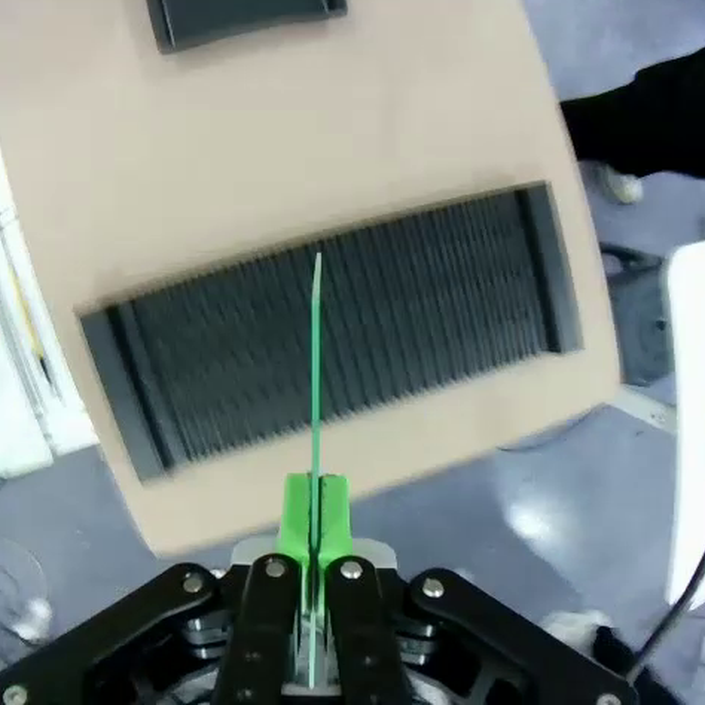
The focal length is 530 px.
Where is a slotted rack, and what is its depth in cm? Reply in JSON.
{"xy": [454, 320], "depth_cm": 52.1}
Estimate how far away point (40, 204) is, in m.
0.482
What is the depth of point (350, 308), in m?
0.510
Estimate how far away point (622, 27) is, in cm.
131.3
